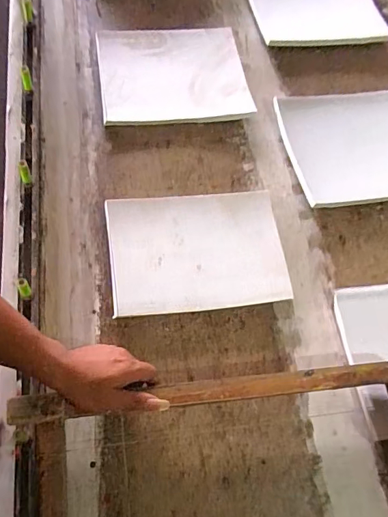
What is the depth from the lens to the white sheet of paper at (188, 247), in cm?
70.2
